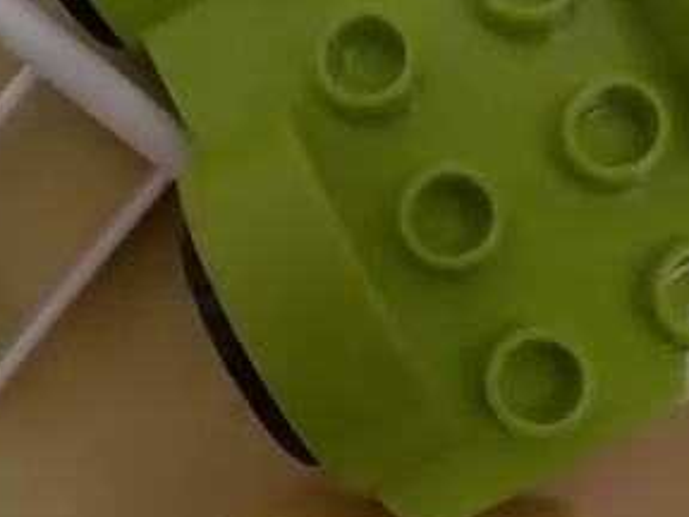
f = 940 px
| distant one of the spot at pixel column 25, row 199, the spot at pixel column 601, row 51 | the spot at pixel column 25, row 199 |
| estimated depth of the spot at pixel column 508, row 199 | 8.6 centimeters |
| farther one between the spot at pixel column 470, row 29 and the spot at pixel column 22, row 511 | the spot at pixel column 22, row 511 |
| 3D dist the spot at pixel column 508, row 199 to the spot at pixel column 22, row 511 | 6.8 centimeters |
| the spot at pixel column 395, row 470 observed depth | 8.4 centimeters |
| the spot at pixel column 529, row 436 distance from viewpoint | 8.3 centimeters |
